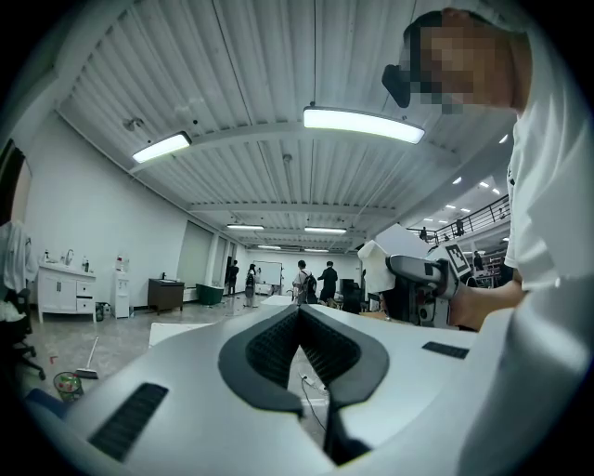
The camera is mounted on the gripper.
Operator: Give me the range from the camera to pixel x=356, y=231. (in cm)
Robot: 469 centimeters
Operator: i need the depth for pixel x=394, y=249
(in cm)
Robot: 442 centimeters
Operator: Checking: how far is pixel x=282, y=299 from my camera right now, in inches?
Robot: 149 inches
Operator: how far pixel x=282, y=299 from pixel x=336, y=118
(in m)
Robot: 4.05 meters
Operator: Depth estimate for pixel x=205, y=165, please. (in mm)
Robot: 2033 millimeters
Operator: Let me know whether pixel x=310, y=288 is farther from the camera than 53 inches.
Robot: Yes
